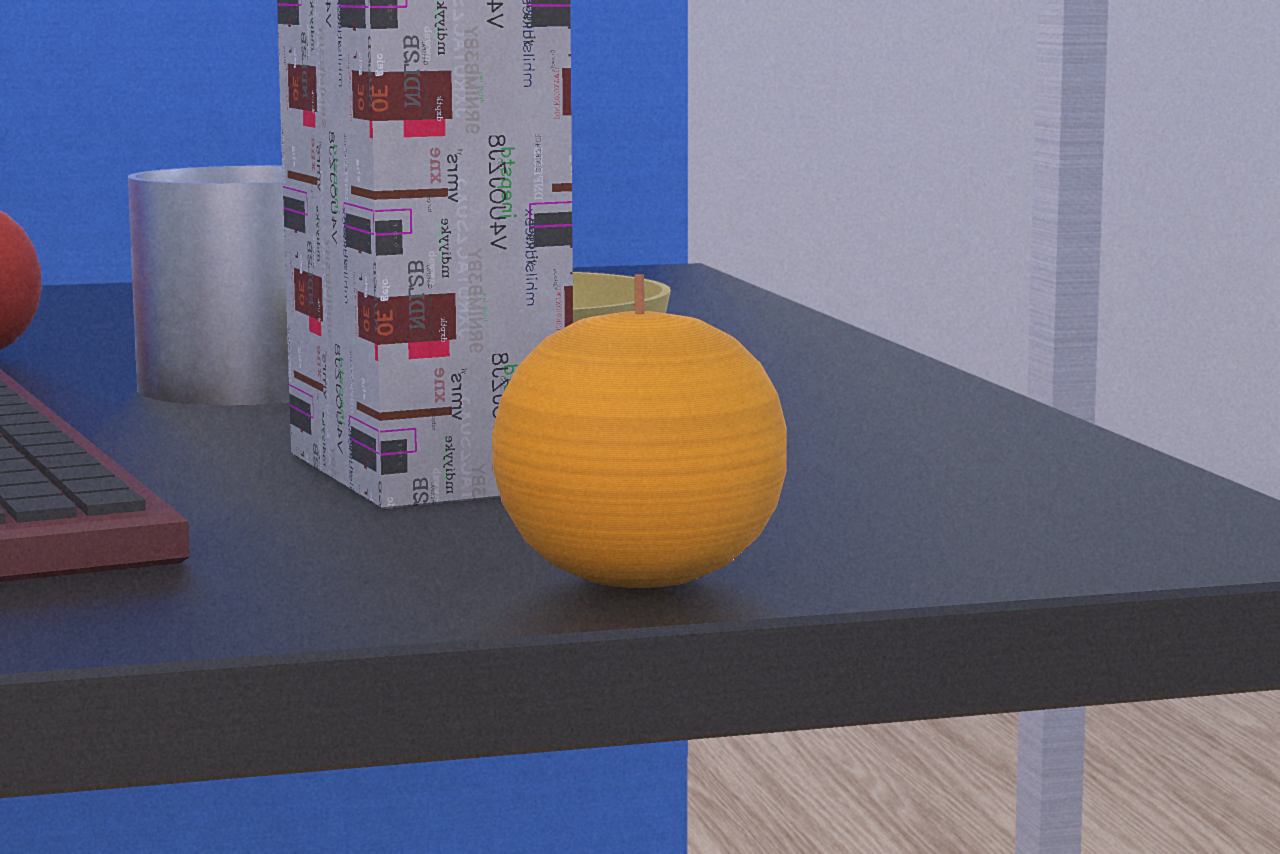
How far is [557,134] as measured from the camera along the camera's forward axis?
725 mm

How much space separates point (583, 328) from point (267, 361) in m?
0.312

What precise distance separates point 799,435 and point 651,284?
0.107 metres

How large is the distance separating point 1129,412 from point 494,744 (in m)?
3.732

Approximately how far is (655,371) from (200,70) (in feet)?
2.603

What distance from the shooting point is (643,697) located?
591mm

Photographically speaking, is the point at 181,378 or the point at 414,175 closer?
the point at 414,175

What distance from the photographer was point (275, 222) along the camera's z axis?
0.891 meters

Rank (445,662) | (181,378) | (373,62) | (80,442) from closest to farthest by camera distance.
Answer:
(445,662) → (373,62) → (80,442) → (181,378)

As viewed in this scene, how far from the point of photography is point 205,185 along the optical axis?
885 millimetres

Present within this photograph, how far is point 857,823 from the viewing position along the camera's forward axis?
2.626 m

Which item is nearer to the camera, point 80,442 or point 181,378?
point 80,442

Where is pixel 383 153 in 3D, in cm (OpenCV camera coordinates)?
(-7.6, -8.1, 70.3)

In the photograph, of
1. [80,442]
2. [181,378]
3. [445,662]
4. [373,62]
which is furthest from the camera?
[181,378]

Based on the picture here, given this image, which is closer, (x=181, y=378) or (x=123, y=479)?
(x=123, y=479)

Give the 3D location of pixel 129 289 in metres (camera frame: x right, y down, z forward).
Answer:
(-0.265, -0.072, 1.239)

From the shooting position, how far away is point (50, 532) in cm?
63.9

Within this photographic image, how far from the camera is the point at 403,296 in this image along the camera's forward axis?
2.339 feet

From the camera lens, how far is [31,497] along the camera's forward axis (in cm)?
66.3

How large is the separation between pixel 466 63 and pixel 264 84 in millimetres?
653

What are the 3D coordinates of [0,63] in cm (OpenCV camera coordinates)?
(-34.9, -19.8, 129.9)

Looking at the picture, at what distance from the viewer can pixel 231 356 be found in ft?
2.942
